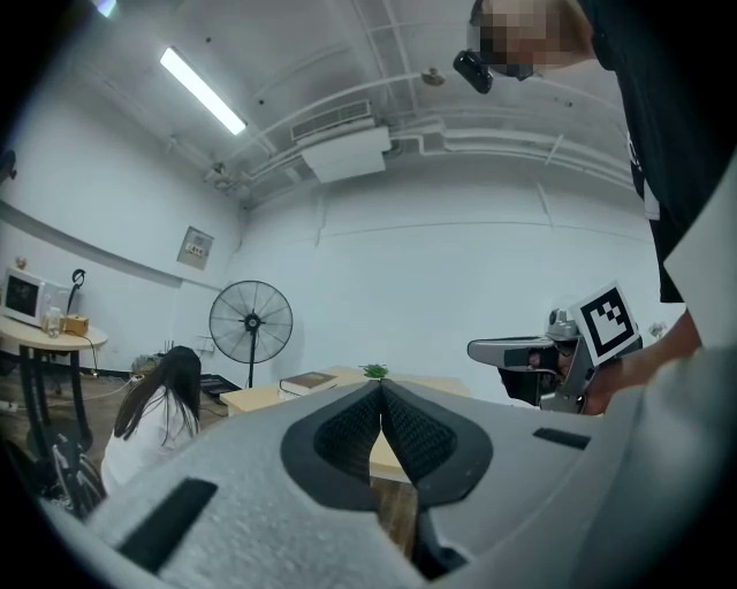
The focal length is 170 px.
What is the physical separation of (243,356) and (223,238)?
2179mm

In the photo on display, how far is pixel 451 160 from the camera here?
1749 mm

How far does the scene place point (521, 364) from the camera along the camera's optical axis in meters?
0.153

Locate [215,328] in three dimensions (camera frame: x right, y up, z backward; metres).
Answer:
(-1.363, -0.298, -1.205)

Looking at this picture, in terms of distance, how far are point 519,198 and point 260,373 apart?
3614 millimetres

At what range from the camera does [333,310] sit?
5.662 feet

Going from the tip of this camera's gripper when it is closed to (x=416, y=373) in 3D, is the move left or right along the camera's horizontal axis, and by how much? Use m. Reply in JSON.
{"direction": "right", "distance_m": 0.361}

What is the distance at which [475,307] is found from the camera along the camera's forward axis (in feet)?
4.412

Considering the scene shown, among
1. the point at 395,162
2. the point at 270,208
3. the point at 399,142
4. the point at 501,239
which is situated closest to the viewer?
the point at 501,239

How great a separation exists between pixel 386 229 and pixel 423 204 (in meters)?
0.495

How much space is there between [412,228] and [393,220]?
0.241 metres

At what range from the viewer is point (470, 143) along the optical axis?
1.241 meters

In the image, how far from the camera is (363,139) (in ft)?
4.618

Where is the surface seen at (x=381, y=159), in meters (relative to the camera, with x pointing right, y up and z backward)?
(0.104, 1.485, -1.628)

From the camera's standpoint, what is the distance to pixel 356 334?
159.7 cm

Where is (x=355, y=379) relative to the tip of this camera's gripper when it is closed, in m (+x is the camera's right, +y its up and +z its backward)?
(-0.117, -0.494, -0.943)

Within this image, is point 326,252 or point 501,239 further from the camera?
point 326,252

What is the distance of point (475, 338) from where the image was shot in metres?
1.290

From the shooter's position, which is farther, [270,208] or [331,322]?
[270,208]

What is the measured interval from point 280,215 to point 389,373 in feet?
8.670

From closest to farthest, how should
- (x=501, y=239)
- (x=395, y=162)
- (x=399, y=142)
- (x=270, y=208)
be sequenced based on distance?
(x=501, y=239), (x=399, y=142), (x=395, y=162), (x=270, y=208)

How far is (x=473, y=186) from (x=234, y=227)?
3632mm

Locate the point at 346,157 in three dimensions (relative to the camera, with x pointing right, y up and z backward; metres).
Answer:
(-0.288, 1.514, -1.613)

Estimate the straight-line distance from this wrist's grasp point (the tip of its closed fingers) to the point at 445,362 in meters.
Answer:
1.440

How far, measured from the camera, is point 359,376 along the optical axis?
3.710 ft

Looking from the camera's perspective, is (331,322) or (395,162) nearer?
(331,322)

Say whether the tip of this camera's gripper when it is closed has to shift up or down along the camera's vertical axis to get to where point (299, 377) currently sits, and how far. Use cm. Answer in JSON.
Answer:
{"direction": "down", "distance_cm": 32.8}
